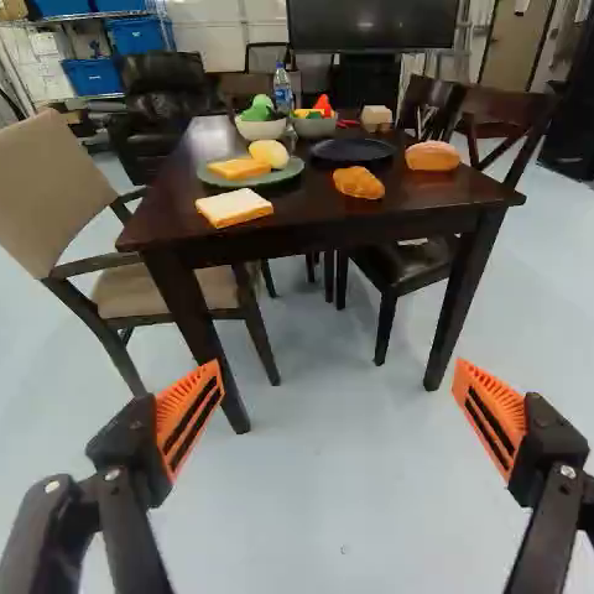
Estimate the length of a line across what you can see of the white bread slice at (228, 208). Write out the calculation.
True size ~ 11.7 cm
Endpoints: (203, 215), (265, 200)
Size in the image = sqrt((265 - 203)**2 + (215 - 200)**2) = 64 px
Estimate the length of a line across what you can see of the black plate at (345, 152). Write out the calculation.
True size ~ 24.7 cm
Endpoints: (311, 152), (395, 152)
Size in the image = 395 - 311 = 84 px
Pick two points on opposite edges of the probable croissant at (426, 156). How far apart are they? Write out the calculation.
True size ~ 13.2 cm
Endpoints: (405, 156), (459, 156)
Size in the image = 459 - 405 = 54 px
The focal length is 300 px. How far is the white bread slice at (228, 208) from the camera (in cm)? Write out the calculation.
Depth = focal length * true size / size in the image = 300 * 11.7 / 64 = 54.8 cm
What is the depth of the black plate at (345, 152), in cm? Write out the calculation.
Depth = focal length * true size / size in the image = 300 * 24.7 / 84 = 88.2 cm
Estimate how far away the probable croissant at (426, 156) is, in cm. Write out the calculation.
Depth = focal length * true size / size in the image = 300 * 13.2 / 54 = 73.3 cm
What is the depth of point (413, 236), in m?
0.63
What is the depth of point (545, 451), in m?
0.11
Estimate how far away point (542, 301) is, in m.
1.53
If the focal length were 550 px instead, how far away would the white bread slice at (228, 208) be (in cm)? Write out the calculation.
Depth = focal length * true size / size in the image = 550 * 11.7 / 64 = 100.5 cm
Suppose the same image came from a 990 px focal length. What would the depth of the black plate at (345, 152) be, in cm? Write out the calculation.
Depth = focal length * true size / size in the image = 990 * 24.7 / 84 = 291.1 cm
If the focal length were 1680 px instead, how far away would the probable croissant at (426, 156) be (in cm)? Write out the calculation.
Depth = focal length * true size / size in the image = 1680 * 13.2 / 54 = 410.7 cm
